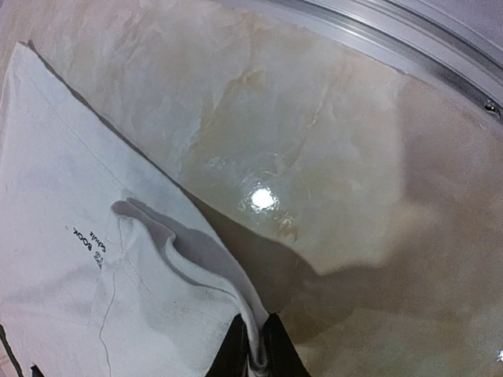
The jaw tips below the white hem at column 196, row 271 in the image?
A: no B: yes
B
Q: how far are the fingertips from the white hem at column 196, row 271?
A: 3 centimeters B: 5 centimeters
A
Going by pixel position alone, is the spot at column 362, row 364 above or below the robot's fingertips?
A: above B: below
B
